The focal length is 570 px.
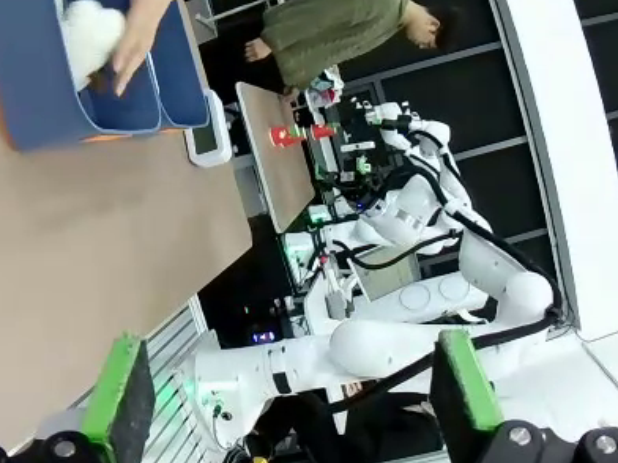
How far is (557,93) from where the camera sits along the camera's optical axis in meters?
4.05

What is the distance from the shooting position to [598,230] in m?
4.24

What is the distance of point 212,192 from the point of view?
1.07 metres

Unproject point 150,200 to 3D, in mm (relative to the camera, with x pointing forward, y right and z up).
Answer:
(796, -226, 43)

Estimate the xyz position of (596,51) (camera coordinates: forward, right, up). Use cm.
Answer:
(395.3, 227.6, 138.9)

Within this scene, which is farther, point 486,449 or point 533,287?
point 533,287

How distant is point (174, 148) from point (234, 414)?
0.54 meters

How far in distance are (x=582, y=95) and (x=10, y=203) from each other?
4.40 m

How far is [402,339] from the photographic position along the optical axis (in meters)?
1.02

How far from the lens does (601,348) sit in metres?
4.12

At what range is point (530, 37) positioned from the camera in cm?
397.2

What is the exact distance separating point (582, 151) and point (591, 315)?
1384mm

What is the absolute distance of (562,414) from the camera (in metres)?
3.51

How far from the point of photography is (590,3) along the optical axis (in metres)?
3.87

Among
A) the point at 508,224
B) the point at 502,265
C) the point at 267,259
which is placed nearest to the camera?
the point at 502,265

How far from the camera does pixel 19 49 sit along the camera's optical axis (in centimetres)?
46.2

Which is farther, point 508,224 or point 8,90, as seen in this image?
point 508,224

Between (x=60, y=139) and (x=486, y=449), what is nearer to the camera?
(x=486, y=449)

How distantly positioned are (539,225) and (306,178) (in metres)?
2.60

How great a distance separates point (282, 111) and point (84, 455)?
2.99m

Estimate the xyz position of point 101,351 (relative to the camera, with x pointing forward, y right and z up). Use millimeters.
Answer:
(573, -219, -130)

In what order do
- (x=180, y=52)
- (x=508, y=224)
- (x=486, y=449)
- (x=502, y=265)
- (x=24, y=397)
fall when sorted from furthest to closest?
1. (x=508, y=224)
2. (x=502, y=265)
3. (x=180, y=52)
4. (x=24, y=397)
5. (x=486, y=449)

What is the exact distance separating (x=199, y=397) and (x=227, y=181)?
1.454ft
